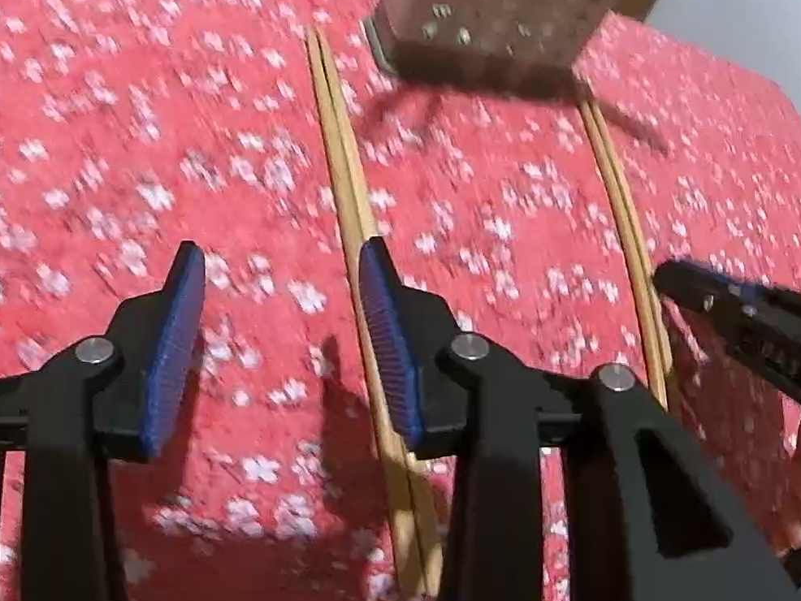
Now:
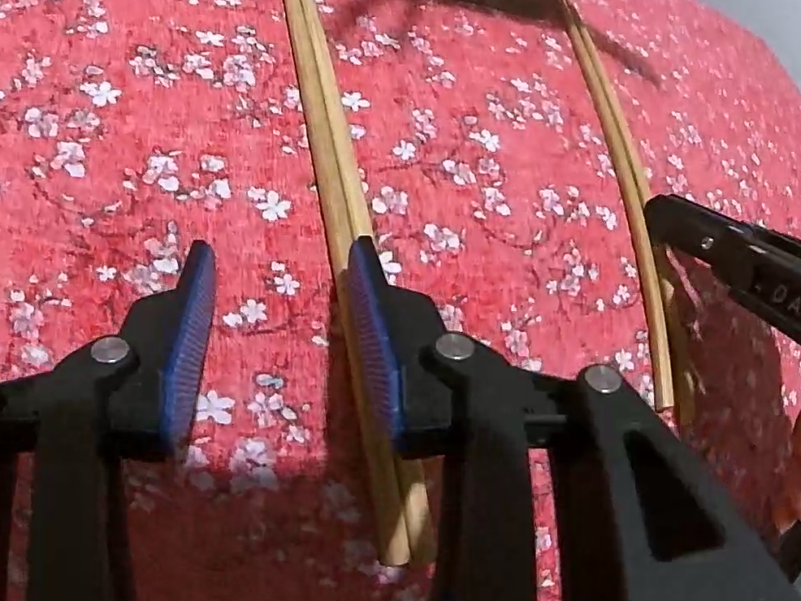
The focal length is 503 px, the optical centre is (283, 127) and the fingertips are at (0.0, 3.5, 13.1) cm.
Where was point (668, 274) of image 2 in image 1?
[671, 334]
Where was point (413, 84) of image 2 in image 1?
[434, 178]
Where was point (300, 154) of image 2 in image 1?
[334, 251]
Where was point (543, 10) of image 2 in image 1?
[556, 90]
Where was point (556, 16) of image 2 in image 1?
[568, 95]
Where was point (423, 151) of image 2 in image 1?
[442, 243]
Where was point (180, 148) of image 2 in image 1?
[229, 248]
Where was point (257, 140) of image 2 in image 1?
[296, 239]
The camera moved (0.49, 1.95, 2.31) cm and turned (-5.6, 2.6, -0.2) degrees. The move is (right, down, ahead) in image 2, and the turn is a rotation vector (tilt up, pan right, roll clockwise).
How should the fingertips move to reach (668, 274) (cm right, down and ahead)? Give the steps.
Match in image 1: (671, 334)
Lens distortion: too large to triangulate
Depth: about 16.7 cm
Right of the camera: about 17.1 cm
Down from the camera: about 6.6 cm
Offset = (right, down, depth) - fingertips = (17.1, 6.6, 16.7) - (0.0, 3.5, 13.1) = (17.1, 3.1, 3.6) cm
Between the fingers? no
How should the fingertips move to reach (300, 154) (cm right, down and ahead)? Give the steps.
Match in image 1: (334, 251)
Lens distortion: small
With the camera's turn undone = (334, 251) rotated by (5.6, -2.6, 0.2) degrees = (310, 200)
Disparity in y = 200 - 154 = 46 px
Pixels from centre = 200 - 127 = 73 px
Depth = (focal length * move down - pixels from centre * move ahead) / disparity = (503 * 1.95 - 73 * 2.31) / 46 = (980.85 - 168.63) / 46 = 812.22 / 46 = 17.7 cm
Right of the camera = (x - centre x) * depth / focal length = (300 - 283) * 17.7 / 503 = 0.6 cm
Down from the camera = (y - centre y) * depth / focal length = (154 - 127) * 17.7 / 503 = 1.0 cm
Offset = (right, down, depth) - fingertips = (0.6, 1.0, 17.7) - (0.0, 3.5, 13.1) = (0.6, -2.5, 4.6) cm
Between the fingers? no
